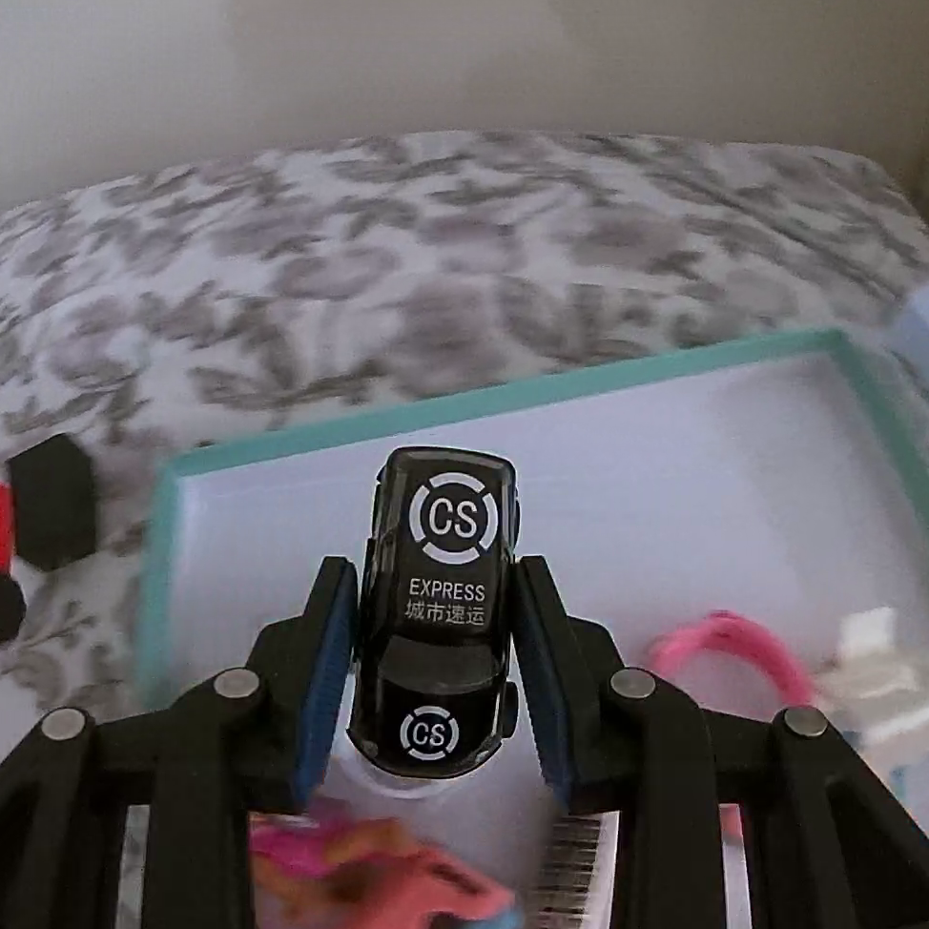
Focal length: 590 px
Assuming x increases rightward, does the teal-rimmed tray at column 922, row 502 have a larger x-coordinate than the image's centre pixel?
yes
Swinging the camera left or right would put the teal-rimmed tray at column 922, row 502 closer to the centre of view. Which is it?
right
